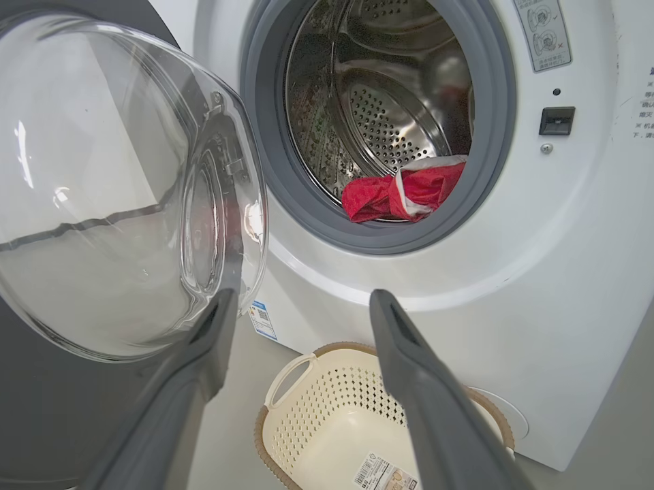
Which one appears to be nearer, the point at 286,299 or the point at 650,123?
the point at 650,123

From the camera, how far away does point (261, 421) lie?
1.446 ft

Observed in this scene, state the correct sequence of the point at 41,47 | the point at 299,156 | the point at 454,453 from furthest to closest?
the point at 299,156 → the point at 41,47 → the point at 454,453

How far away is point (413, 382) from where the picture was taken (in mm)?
76

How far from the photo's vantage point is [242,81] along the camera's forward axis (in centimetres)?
45.3

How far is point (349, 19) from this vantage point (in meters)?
0.70

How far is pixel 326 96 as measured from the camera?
773 millimetres

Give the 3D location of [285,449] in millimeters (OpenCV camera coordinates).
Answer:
(-65, 318, 490)

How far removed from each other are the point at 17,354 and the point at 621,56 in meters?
0.43

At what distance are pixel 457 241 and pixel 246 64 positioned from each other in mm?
344

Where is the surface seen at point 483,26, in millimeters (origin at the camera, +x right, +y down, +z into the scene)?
(125, -175, 290)

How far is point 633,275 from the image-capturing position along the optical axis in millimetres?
298

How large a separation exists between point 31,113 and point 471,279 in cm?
42.8

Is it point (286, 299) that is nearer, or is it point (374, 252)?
point (374, 252)

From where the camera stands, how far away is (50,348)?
19.2cm

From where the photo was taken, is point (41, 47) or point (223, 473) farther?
point (223, 473)

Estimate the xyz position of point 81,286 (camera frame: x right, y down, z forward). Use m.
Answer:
(-0.166, 0.028, 0.206)

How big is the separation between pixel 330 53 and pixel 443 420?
80.5 centimetres

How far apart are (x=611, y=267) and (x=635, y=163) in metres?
0.09

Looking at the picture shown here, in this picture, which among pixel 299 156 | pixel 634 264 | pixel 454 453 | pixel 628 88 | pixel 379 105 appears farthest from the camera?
pixel 379 105

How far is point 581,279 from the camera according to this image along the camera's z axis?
1.056 ft

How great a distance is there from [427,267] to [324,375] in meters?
0.26

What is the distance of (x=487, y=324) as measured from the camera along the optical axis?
40.3cm
